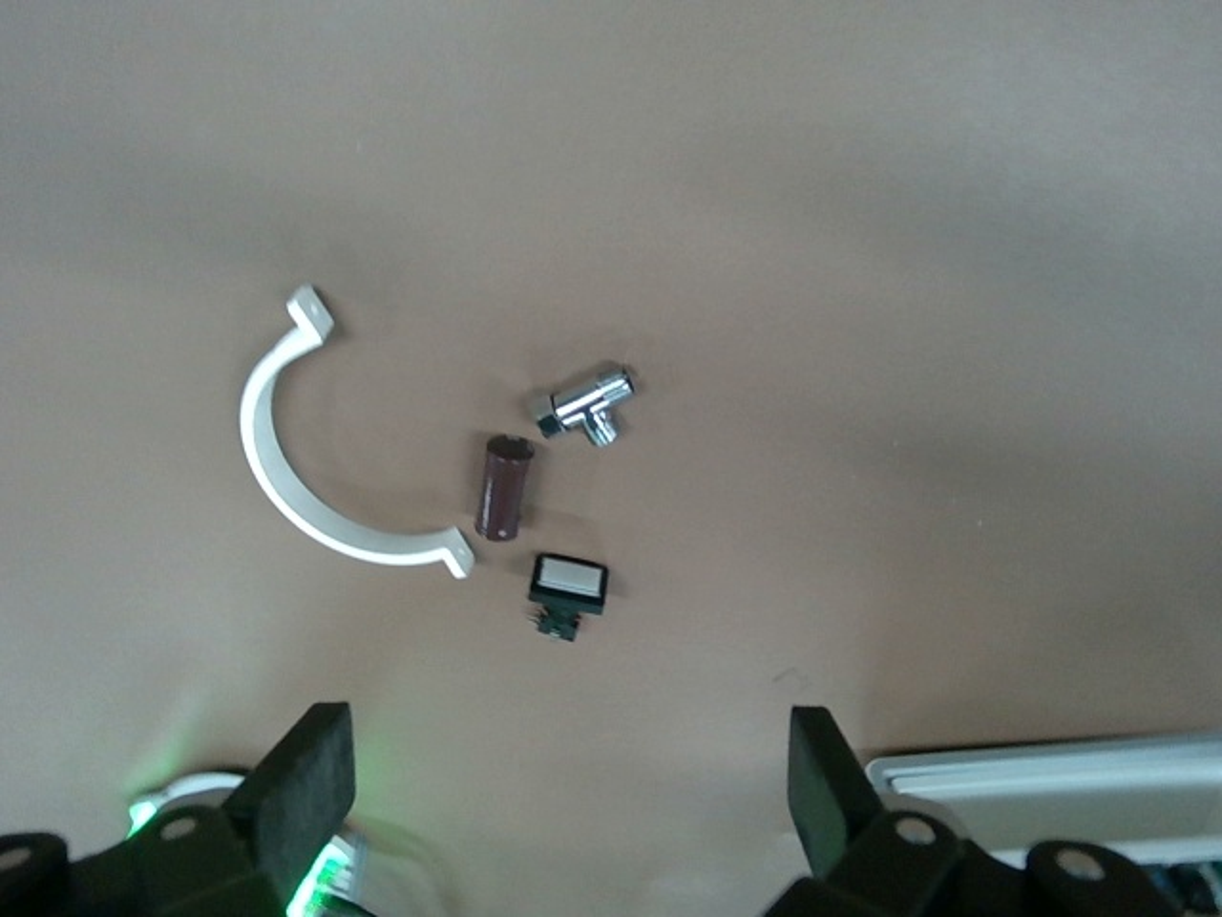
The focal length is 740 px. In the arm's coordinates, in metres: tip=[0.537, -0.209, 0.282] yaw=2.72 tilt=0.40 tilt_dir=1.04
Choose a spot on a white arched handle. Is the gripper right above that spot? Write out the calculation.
White arched handle: pixel (346, 535)
Going straight down, the gripper lands at: (619, 337)
Gap right in the picture ≈ -0.180 m
Gap up in the picture ≈ -0.130 m
Picture right, in the arm's axes = (cos(yaw), sin(yaw)) = (cos(2.72), sin(2.72)) = (-0.912, 0.409)
Picture up, in the arm's axes = (-sin(yaw), cos(yaw)) = (-0.409, -0.912)
Move = gap right · picture right + gap up · picture up = -0.180 · (-0.912, 0.409) + (-0.130) · (-0.409, -0.912) = (0.217, 0.045) m
New position = tip + move = (0.537, -0.209) + (0.217, 0.045) = (0.754, -0.164) m
Length of the move = √(0.217² + 0.045²) = 0.222 m
Lined up (within 0.02 m)? 0.222 ≥ 0.02, so no
